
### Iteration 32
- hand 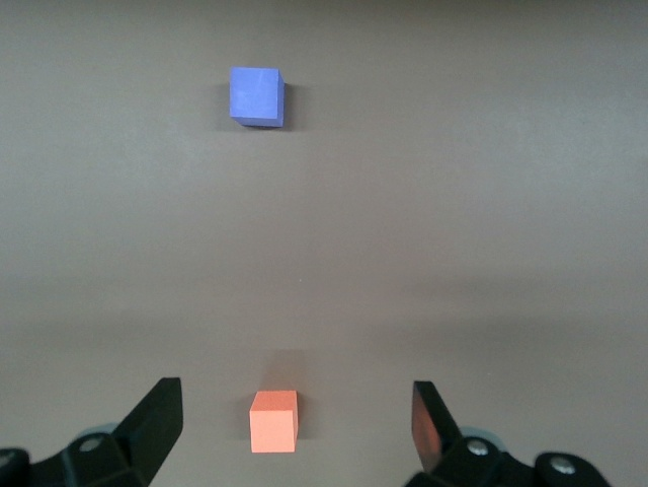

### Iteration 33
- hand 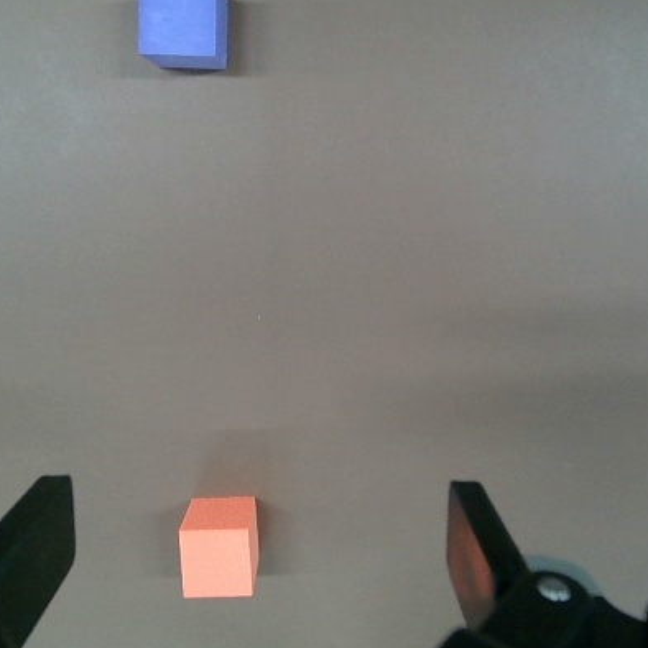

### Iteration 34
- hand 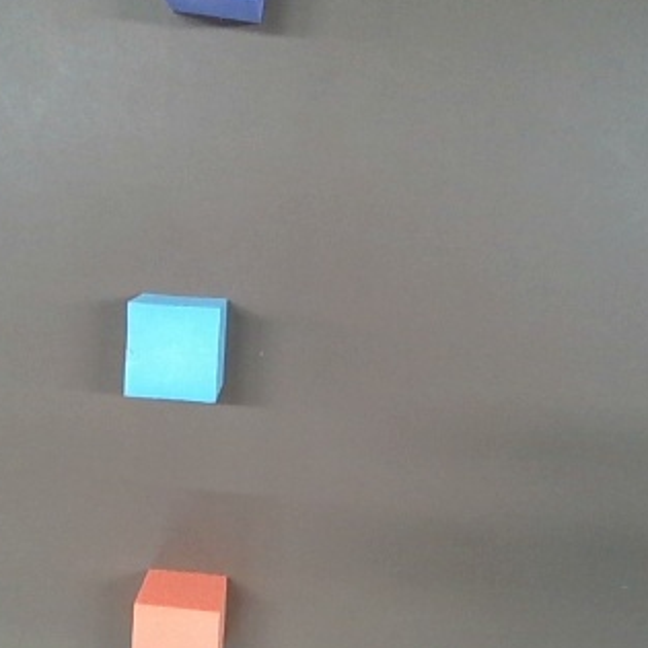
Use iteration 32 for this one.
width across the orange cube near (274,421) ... 6.7 cm.
